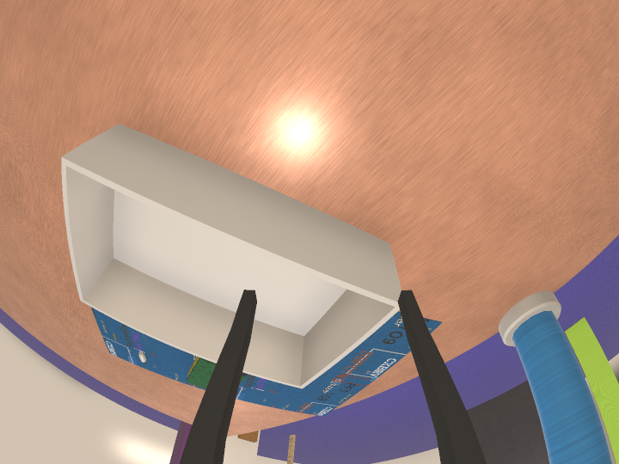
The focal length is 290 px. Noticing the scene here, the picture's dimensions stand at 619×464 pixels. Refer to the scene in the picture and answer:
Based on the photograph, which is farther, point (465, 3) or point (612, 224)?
point (612, 224)

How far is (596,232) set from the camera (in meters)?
0.205

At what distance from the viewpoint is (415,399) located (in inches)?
76.25

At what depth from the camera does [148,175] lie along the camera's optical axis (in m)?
0.150

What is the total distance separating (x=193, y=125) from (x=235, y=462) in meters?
2.363

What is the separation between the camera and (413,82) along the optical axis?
0.154 m

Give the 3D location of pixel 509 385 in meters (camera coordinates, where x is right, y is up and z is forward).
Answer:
(1.823, -1.400, 1.900)

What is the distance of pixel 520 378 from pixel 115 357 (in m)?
2.866

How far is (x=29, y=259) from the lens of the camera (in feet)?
0.928

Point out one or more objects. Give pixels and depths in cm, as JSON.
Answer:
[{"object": "bin", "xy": [211, 273], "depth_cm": 25.5}]

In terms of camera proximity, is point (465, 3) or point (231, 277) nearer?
point (465, 3)

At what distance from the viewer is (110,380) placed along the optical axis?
1.710 ft

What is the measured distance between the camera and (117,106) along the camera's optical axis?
16.8cm

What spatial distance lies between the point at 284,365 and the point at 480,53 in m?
0.311

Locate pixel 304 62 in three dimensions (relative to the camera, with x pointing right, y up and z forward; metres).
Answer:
(-0.003, 0.103, 0.152)

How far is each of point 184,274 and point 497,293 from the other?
32.7 cm

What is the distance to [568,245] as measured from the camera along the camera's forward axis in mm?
218

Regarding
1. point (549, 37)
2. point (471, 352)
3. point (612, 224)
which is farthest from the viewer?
point (471, 352)
